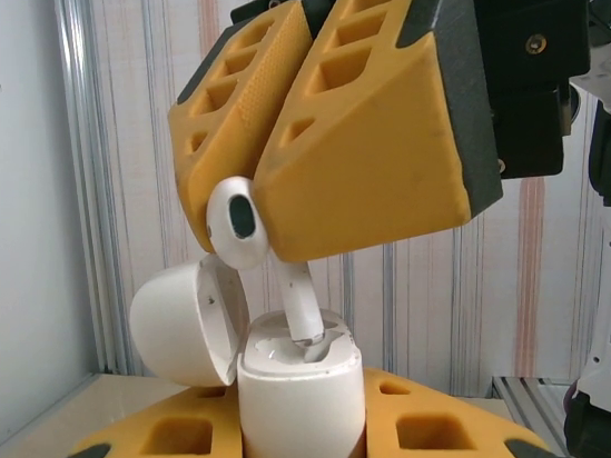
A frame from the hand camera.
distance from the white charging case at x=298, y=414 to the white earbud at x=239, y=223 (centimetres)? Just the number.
3.0
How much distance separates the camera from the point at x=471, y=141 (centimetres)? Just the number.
8.4
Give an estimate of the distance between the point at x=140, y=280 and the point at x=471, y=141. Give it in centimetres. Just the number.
84.9
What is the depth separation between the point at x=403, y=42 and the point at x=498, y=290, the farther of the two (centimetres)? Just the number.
66.3
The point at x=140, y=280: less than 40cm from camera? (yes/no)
No.
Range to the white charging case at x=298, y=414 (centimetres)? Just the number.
6.3
